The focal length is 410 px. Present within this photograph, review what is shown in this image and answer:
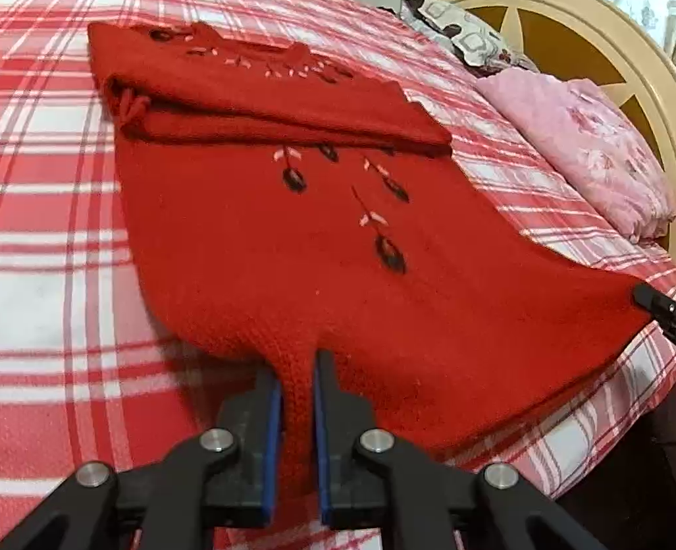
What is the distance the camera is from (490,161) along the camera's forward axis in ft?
1.736

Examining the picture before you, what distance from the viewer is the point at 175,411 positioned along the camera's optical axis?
0.147 meters

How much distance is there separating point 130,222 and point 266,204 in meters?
0.084

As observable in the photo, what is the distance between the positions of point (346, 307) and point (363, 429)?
4.80 inches

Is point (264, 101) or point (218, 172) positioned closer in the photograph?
point (218, 172)

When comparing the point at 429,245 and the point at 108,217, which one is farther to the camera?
the point at 429,245

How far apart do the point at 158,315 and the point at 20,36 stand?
36.2cm

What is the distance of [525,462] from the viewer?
0.707ft

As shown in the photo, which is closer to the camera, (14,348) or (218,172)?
(14,348)

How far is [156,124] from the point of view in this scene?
235 millimetres

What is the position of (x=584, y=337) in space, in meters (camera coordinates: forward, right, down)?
(0.236, 0.167, 0.043)

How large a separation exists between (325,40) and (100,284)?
1.944ft

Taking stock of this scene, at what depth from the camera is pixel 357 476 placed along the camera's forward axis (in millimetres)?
73

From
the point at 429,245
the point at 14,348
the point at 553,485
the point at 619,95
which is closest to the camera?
the point at 14,348

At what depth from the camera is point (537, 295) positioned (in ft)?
0.938

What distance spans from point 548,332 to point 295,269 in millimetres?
175

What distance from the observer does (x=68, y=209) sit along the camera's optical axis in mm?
176

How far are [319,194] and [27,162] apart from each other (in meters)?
0.193

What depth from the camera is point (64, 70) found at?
0.823 ft

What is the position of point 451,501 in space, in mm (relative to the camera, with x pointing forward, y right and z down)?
(68, 23, 44)

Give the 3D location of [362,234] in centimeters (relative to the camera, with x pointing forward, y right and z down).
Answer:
(26.5, 1.6, -2.6)

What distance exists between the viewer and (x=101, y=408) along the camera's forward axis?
0.433 ft

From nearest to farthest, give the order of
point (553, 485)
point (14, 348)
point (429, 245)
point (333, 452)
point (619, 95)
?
point (333, 452) < point (14, 348) < point (553, 485) < point (429, 245) < point (619, 95)
